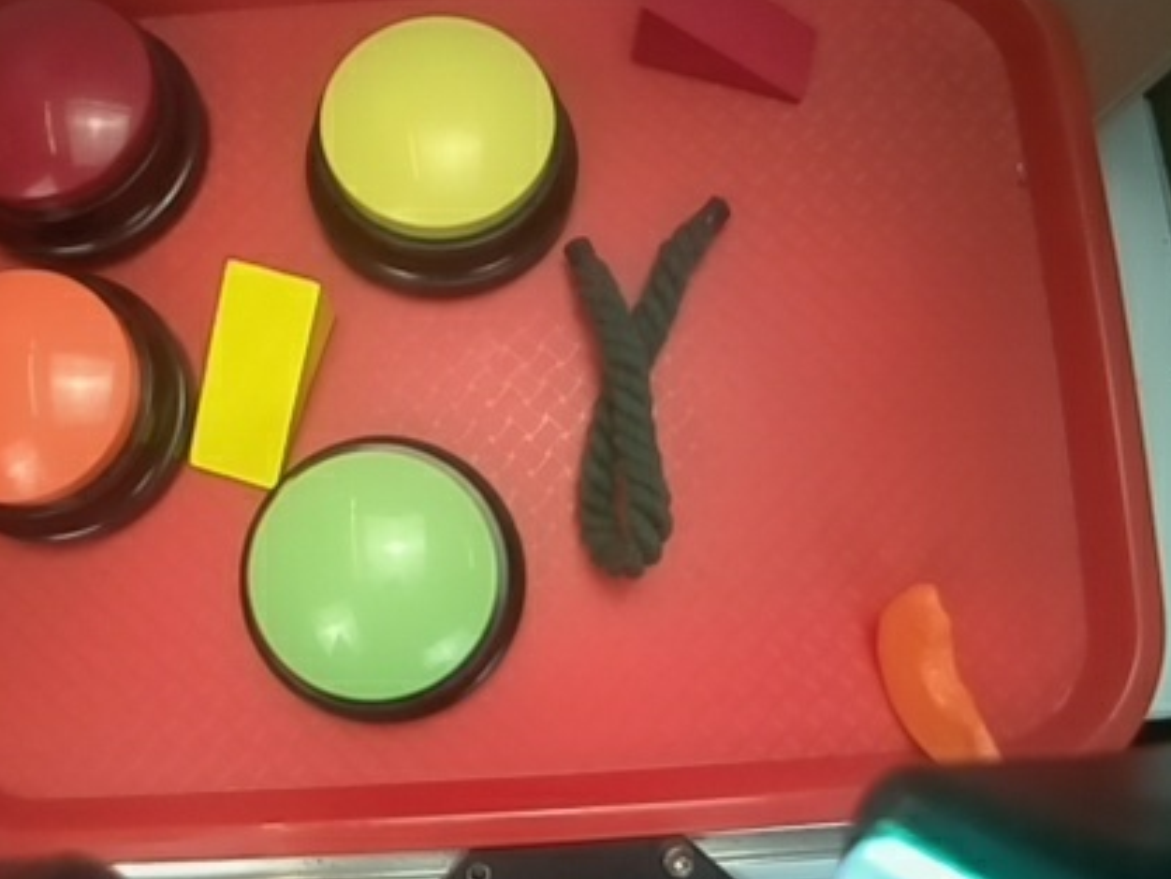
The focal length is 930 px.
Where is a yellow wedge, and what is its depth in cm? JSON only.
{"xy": [265, 372], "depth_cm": 28.7}
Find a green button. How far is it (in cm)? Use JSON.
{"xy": [377, 577], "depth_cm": 26.5}
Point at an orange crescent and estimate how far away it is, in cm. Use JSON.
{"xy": [936, 672], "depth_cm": 28.8}
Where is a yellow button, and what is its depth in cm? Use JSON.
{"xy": [439, 141], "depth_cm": 27.5}
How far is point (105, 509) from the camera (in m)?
0.286
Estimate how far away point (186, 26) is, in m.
0.312
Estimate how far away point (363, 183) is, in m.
0.275
